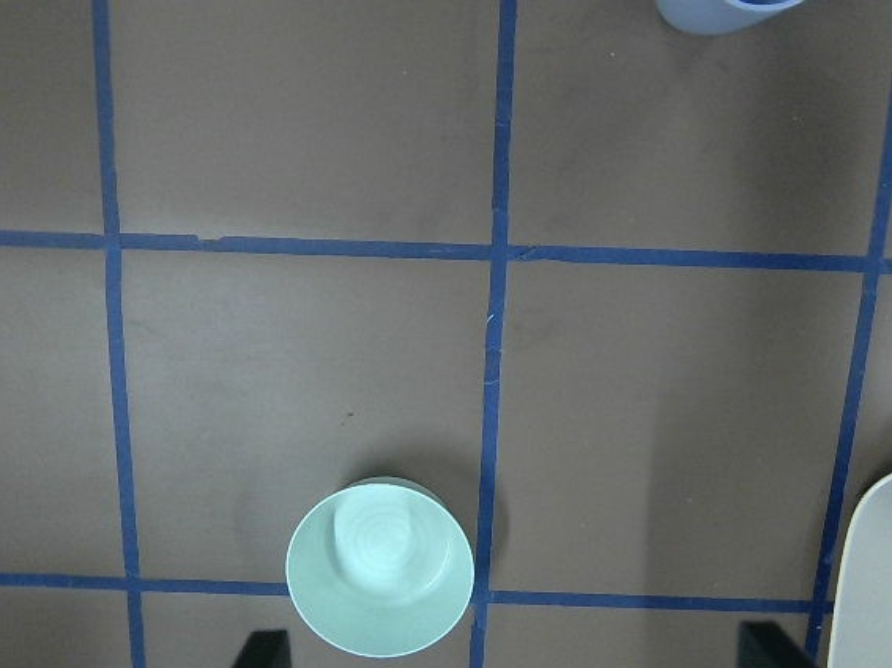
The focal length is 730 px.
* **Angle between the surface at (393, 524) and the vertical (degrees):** 87 degrees
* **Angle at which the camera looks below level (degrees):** 80 degrees
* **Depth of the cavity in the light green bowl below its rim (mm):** 41 mm
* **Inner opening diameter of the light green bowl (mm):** 110 mm
